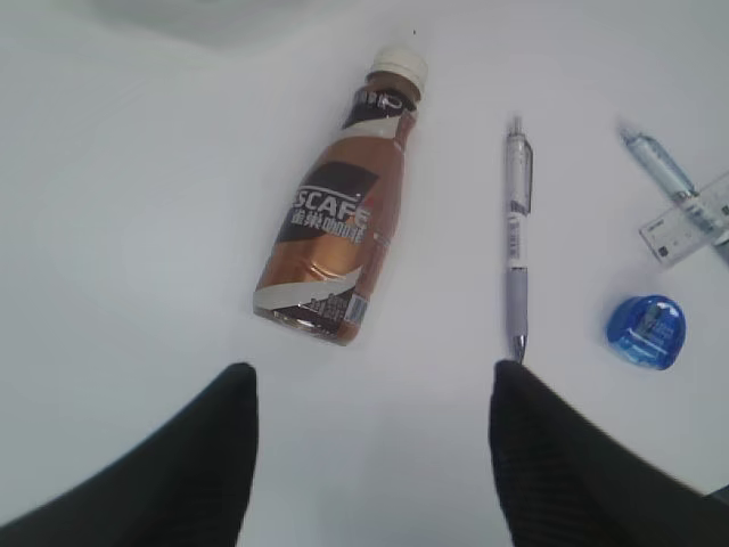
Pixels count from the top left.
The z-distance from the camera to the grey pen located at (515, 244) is 32.9 cm.
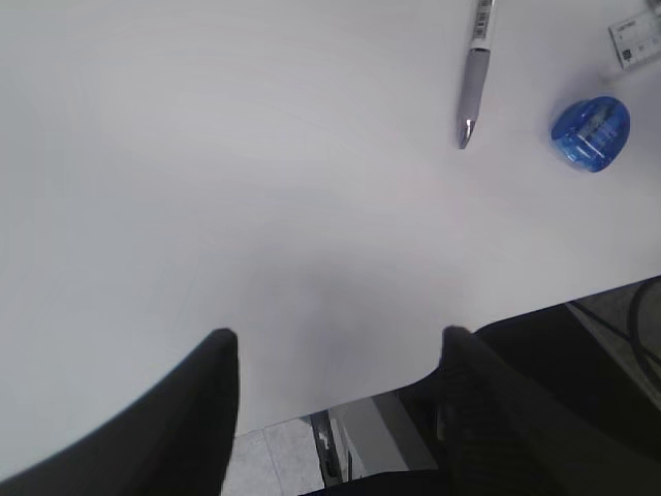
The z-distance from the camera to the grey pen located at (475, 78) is 28.8 cm.
